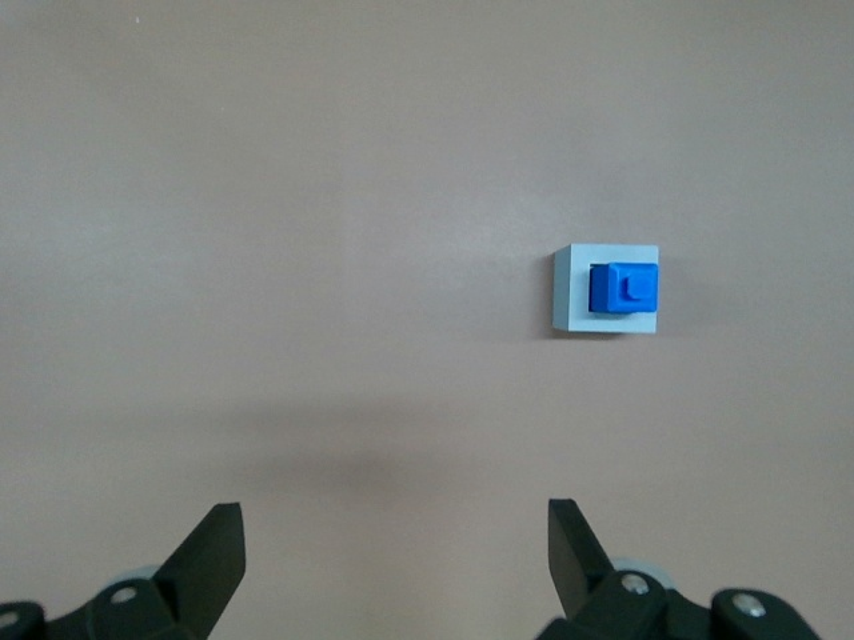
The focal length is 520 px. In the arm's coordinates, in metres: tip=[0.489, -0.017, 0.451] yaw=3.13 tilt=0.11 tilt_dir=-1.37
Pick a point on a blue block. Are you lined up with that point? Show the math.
Blue block: at (623, 287)
Where the gripper would land: (436, 355)
Error right in the picture ≈ 0.176 m
Error up in the picture ≈ 0.073 m
Picture right, in the arm's axes = (cos(yaw), sin(yaw)) = (cos(3.13), sin(3.13)) = (-1.000, 0.012)
Picture up, in the arm's axes = (-sin(yaw), cos(yaw)) = (-0.012, -1.000)
Move = error right × picture right + error up × picture up = 0.176 × (-1.000, 0.012) + 0.073 × (-0.012, -1.000) = (-0.177, -0.071) m
Goal = tip + move = (0.489, -0.017) + (-0.177, -0.071) = (0.312, -0.088) m
Length of the move = √((-0.177)² + (-0.071)²) = 0.191 m
Lined up (within 0.02 m)? 0.191 ≥ 0.02, so no
